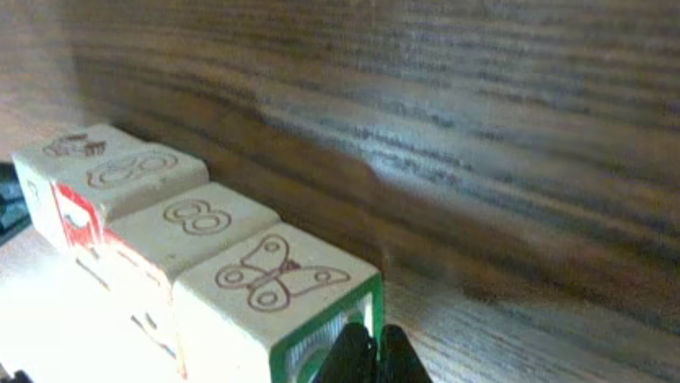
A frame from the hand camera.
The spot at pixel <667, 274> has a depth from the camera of 7 centimeters.
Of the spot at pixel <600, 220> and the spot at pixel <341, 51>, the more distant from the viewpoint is the spot at pixel <341, 51>.
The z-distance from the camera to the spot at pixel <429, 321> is 11 centimeters.
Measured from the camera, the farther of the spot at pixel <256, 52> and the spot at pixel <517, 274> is the spot at pixel <256, 52>.
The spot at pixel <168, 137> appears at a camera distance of 16 centimeters.
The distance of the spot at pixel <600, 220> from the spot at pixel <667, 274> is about 1 centimeter.
